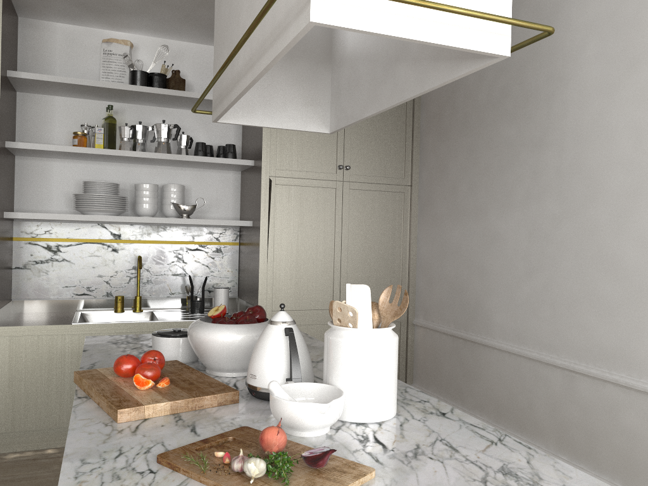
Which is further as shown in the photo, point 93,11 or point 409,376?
point 409,376

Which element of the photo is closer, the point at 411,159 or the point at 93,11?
the point at 93,11

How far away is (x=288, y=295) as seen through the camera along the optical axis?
133 inches

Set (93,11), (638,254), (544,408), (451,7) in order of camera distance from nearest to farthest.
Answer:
1. (451,7)
2. (638,254)
3. (544,408)
4. (93,11)

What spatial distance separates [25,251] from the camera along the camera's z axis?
3.29 metres

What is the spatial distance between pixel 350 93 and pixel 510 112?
142cm

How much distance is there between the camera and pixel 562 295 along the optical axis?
2.49 m

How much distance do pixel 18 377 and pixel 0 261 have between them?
60 cm

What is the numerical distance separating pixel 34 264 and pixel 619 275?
3074mm

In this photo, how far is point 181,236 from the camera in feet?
11.9

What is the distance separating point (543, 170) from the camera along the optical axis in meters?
2.61

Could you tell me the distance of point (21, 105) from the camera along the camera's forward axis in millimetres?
3284

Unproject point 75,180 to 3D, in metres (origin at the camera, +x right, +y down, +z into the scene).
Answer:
(-1.50, -0.38, 3.39)

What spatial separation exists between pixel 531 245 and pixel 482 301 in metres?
0.47

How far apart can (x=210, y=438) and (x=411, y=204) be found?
2.74m

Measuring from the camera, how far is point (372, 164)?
140 inches

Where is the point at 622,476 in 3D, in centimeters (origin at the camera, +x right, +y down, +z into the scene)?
(116, 91, 218)

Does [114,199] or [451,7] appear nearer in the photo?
[451,7]

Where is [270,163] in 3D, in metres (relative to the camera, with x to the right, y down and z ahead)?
(-0.32, -0.47, 3.31)

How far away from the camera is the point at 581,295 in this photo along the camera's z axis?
7.82ft

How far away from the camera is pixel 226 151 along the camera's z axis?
344cm

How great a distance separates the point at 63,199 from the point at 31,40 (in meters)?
0.94

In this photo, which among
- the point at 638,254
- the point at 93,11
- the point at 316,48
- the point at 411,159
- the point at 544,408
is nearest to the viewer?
the point at 316,48
